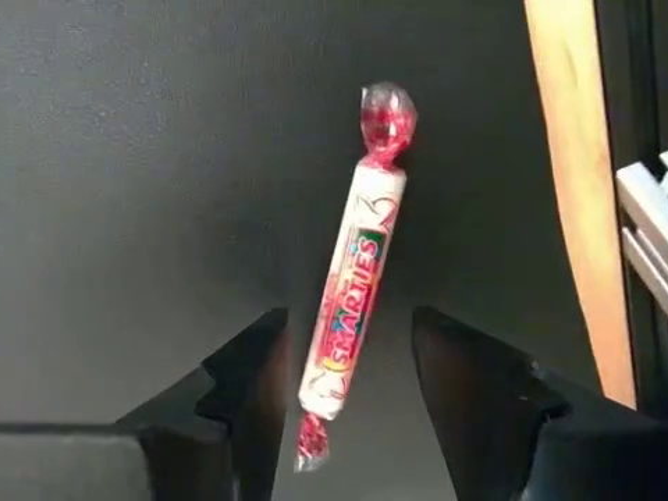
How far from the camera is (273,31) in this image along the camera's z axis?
0.104m

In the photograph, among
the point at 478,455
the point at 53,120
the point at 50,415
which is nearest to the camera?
the point at 478,455

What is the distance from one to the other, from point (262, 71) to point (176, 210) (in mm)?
40

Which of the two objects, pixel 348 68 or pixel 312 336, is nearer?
pixel 348 68

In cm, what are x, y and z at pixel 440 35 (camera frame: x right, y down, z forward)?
(2.6, -5.2, 11.1)

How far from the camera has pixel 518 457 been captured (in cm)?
6.3

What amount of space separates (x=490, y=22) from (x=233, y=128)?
0.223 ft

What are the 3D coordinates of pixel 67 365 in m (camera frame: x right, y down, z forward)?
(-0.075, 0.032, 0.121)

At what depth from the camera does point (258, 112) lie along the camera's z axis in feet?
0.358

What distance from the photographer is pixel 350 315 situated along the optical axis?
11.7 cm

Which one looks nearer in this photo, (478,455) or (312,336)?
(478,455)

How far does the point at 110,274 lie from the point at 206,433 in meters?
0.078

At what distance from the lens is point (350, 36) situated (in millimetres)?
107

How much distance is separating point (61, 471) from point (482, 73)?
4.66 inches

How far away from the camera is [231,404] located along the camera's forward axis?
61mm

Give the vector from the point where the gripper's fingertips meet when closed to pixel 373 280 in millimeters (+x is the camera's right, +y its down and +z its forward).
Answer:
(6, -12, 7)

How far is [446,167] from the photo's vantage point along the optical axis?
121 mm

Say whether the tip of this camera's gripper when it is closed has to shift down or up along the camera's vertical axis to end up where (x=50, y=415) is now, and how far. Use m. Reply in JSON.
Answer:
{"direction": "down", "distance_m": 0.027}

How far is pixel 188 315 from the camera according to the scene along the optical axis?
122mm

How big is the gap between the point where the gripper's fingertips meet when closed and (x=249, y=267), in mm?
32

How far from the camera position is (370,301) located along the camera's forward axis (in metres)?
0.119

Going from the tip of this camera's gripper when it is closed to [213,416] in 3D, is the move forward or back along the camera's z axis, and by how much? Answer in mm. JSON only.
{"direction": "back", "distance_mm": 52}

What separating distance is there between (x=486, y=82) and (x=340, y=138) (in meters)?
0.040

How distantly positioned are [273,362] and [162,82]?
2.75 inches

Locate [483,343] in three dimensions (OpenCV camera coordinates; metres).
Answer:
(0.027, 0.017, 0.084)

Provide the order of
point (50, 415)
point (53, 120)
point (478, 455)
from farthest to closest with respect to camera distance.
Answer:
point (50, 415) > point (53, 120) > point (478, 455)

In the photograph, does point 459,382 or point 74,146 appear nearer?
point 459,382
